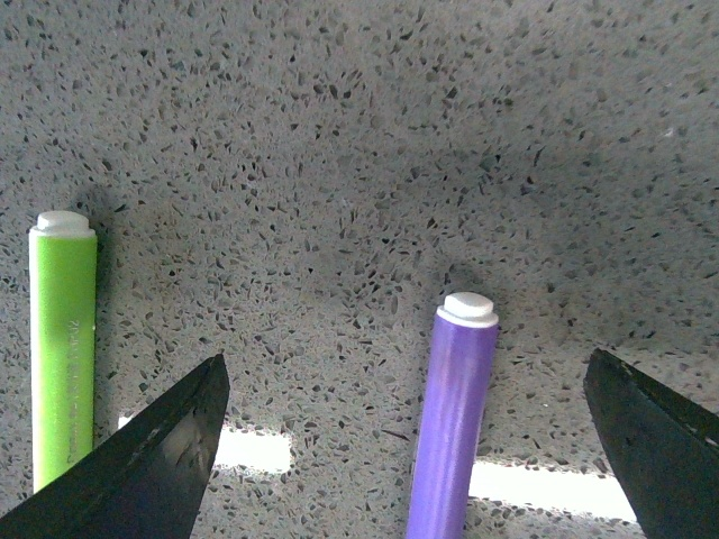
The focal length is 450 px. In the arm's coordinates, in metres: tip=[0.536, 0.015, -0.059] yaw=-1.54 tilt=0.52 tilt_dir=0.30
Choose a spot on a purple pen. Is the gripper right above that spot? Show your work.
Purple pen: pixel (453, 428)
Spot straight below the gripper: (402, 353)
Offset right in the picture ≈ 0.013 m
Offset up in the picture ≈ -0.017 m
Picture right, in the arm's axes = (cos(yaw), sin(yaw)) = (cos(-1.54), sin(-1.54)) = (0.031, -1.000)
Picture up, in the arm's axes = (-sin(yaw), cos(yaw)) = (1.000, 0.031)
Move = offset right · picture right + offset up · picture up = 0.013 · (0.031, -1.000) + (-0.017) · (1.000, 0.031) = (-0.017, -0.014) m
Goal = tip + move = (0.536, 0.015) + (-0.017, -0.014) = (0.519, 0.001) m
Length of the move = √((-0.017)² + (-0.014)²) = 0.022 m
Lined up (within 0.02 m)? 0.022 ≥ 0.02, so no
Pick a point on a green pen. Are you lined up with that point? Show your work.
Green pen: pixel (62, 359)
Spot straight below the gripper: (402, 353)
Offset right in the picture ≈ -0.096 m
Offset up in the picture ≈ -0.006 m
Picture right, in the arm's axes = (cos(yaw), sin(yaw)) = (cos(-1.54), sin(-1.54)) = (0.031, -1.000)
Picture up, in the arm's axes = (-sin(yaw), cos(yaw)) = (1.000, 0.031)
Move = offset right · picture right + offset up · picture up = -0.096 · (0.031, -1.000) + (-0.006) · (1.000, 0.031) = (-0.009, 0.096) m
Goal = tip + move = (0.536, 0.015) + (-0.009, 0.096) = (0.527, 0.111) m
Length of the move = √((-0.009)² + 0.096²) = 0.096 m
Lined up (within 0.02 m)? 0.096 ≥ 0.02, so no
